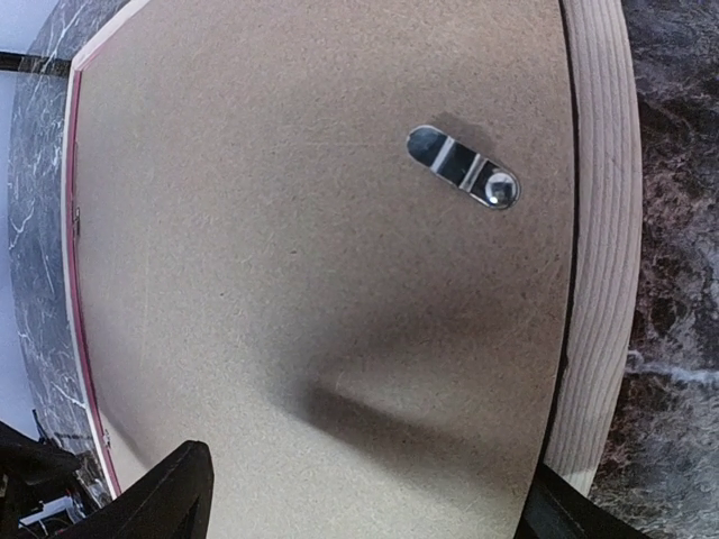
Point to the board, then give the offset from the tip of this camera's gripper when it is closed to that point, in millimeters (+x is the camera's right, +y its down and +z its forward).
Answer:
(315, 225), offset (-10, -65, 17)

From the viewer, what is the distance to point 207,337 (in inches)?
5.67

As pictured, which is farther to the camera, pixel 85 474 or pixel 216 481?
pixel 85 474

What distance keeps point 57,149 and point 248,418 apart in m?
0.339

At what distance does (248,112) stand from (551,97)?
0.312 feet

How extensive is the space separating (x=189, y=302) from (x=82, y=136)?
177 millimetres

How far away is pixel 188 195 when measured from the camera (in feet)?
0.468

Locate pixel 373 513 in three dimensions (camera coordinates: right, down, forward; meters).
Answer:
(0.008, 0.080, 0.109)

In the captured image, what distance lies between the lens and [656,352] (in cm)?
7.8

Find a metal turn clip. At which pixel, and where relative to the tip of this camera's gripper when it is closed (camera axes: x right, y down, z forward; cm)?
(463, 166), offset (2.7, -7.6, -0.8)

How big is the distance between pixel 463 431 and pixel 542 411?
21mm

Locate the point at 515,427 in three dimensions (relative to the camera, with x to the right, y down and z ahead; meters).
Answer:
(0.041, 0.039, 0.085)

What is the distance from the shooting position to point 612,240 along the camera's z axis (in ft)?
0.238

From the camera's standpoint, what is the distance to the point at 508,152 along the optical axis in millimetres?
82

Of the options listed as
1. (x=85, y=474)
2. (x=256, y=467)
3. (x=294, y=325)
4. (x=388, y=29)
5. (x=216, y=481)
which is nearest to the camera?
(x=388, y=29)

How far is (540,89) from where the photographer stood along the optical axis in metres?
0.075

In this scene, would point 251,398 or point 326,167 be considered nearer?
point 326,167

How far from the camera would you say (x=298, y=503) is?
0.421 feet

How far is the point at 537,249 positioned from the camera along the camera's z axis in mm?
80
